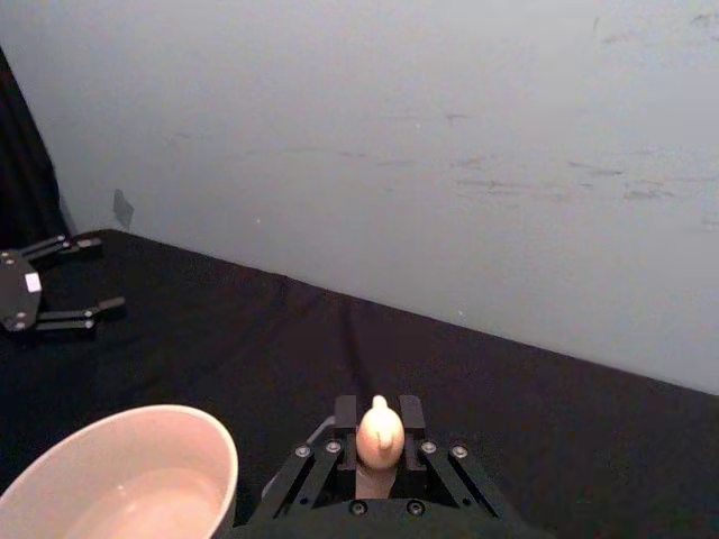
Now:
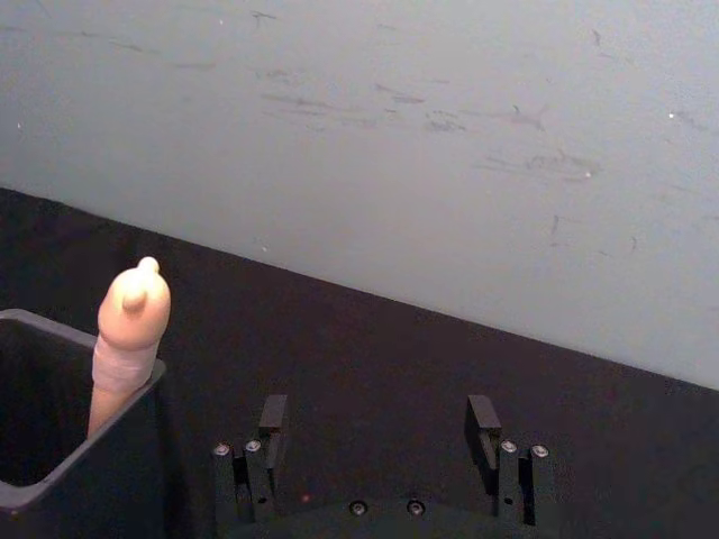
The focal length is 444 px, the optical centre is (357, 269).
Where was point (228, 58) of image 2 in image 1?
[425, 154]
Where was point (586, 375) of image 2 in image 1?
out of view
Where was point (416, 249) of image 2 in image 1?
[619, 313]
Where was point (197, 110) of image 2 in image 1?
[398, 198]
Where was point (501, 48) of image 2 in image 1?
[714, 114]
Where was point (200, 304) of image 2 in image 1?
[413, 370]
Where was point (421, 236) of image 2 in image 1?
[625, 300]
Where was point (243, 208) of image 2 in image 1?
[439, 277]
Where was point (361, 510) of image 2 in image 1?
on the gripper
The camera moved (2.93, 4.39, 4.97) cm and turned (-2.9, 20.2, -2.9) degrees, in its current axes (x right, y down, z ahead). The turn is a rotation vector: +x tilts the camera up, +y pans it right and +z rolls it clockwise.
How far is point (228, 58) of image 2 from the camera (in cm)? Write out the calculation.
Match in image 1: (425, 154)
Lens distortion: small
Corrected for the turn = (425, 154) rotated by (2.9, -20.2, 2.9) degrees = (273, 128)
Disparity in y = 128 - 58 = 70 px
Pixels from centre = 128 - 269 = -141 px
Depth = (focal length * move down - pixels from centre * move ahead) / disparity = (444 * 4.39 - (-141) * 4.97) / 70 = (1949.16 - (-700.77)) / 70 = 2649.93 / 70 = 37.9 cm
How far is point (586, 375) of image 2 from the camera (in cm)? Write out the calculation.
Match in image 1: out of view, so can't triangulate
Depth ~ 36.2 cm
